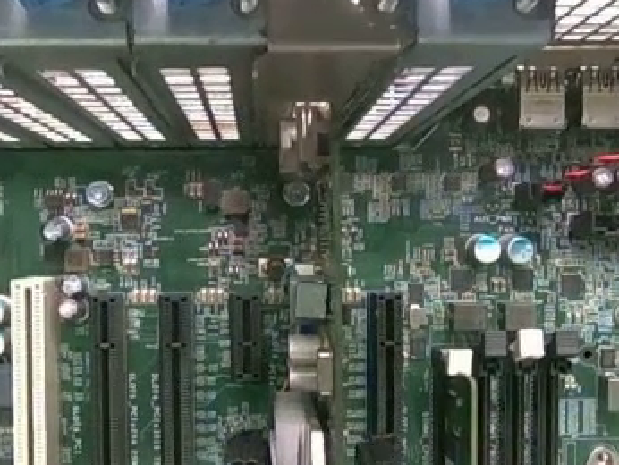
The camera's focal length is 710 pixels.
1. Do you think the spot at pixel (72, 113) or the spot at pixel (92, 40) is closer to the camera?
spot at pixel (92, 40)
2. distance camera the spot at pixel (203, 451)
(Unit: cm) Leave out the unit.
20.8
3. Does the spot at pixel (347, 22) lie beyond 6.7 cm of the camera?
Yes.
